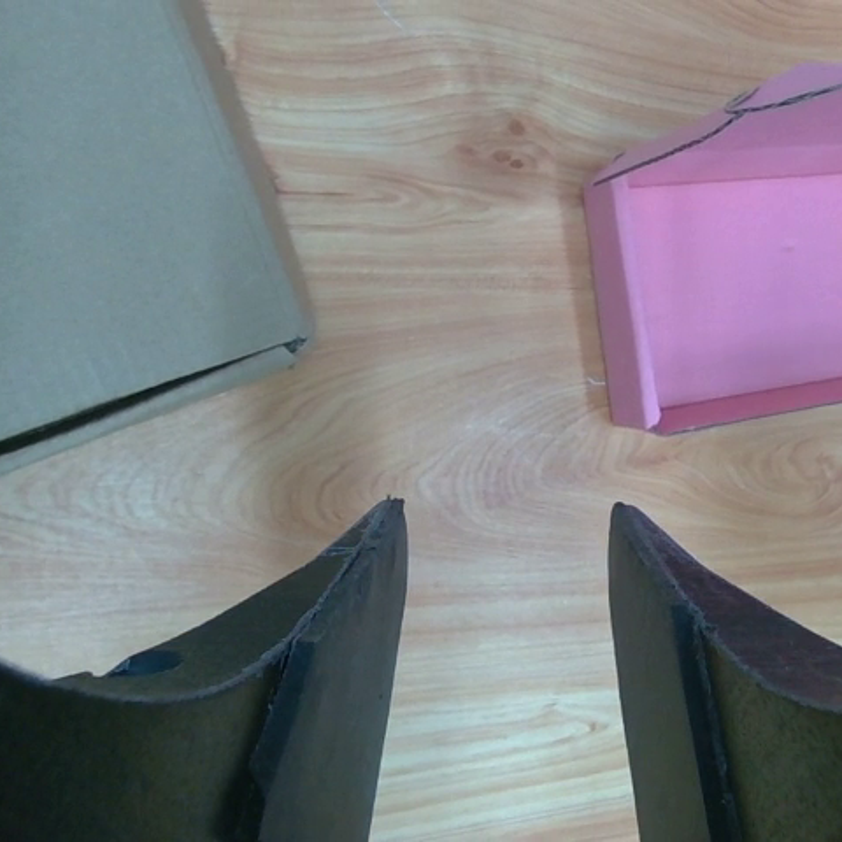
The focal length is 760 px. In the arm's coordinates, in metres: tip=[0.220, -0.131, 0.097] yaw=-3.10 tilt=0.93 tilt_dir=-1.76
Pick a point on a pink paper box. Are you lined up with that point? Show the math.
Pink paper box: at (765, 218)
Spot straight below the gripper: (417, 483)
Gap right in the picture ≈ 0.123 m
Gap up in the picture ≈ 0.095 m
Picture right, in the arm's axes = (cos(yaw), sin(yaw)) = (cos(-3.10), sin(-3.10)) = (-0.999, -0.042)
Picture up, in the arm's axes = (-sin(yaw), cos(yaw)) = (0.042, -0.999)
Move = gap right × picture right + gap up × picture up = 0.123 × (-0.999, -0.042) + 0.095 × (0.042, -0.999) = (-0.119, -0.100) m
Target = tip + move = (0.220, -0.131) + (-0.119, -0.100) = (0.101, -0.231) m
Length of the move = √((-0.119)² + (-0.100)²) = 0.155 m
Lined up (within 0.02 m)? 0.155 ≥ 0.02, so no
